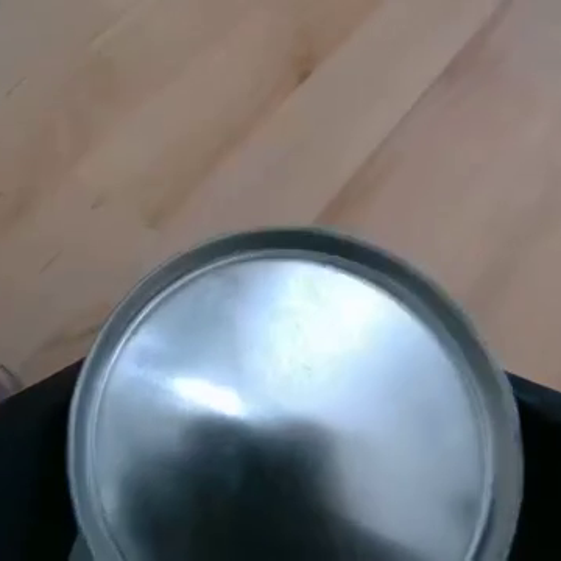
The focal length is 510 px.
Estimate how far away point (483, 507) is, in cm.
7.5
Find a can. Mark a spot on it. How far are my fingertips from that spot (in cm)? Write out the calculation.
Where the fingertips would meet: pixel (285, 370), depth: about 10.9 cm
Can: pixel (295, 419), depth: about 7.9 cm
Forward = object depth - fingertip depth = 7.9 - 10.9 = -3.0 cm
Right of the fingertips: about -0.1 cm
Down from the fingertips: about 0.3 cm
Total distance = sqrt(forward^2 + right^2 + down^2) = sqrt((-3.0)^2 + (-0.1)^2 + 0.3^2) = 3.0 cm
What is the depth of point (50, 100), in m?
0.225
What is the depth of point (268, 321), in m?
0.082
